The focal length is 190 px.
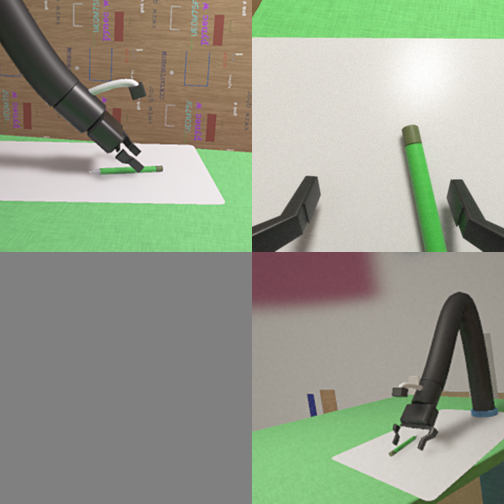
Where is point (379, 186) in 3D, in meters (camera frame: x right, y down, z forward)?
(0.001, 0.042, 0.135)

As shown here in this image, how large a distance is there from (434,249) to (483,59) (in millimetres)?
153

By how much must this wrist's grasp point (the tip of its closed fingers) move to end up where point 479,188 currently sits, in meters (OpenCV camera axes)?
(0.066, 0.005, 0.009)

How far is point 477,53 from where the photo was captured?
169mm

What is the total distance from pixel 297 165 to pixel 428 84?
120mm

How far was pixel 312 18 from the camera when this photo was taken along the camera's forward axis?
0.194 metres

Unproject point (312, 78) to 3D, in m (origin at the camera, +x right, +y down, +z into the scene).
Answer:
(-0.057, -0.041, 0.169)

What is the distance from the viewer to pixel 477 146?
14.1cm

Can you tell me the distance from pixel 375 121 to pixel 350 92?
3.4 cm

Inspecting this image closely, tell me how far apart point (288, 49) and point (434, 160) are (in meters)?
0.162

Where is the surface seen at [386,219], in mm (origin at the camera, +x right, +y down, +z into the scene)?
(6, 62, 128)

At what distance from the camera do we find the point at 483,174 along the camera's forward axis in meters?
0.134

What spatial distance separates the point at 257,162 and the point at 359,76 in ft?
0.338

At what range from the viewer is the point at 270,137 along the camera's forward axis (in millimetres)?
153

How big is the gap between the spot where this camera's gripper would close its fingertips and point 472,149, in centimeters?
7.2

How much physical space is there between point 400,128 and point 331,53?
9.4 centimetres

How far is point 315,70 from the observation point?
0.172 meters

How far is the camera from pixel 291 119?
0.157 m

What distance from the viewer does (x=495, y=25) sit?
0.179m

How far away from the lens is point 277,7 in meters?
0.202
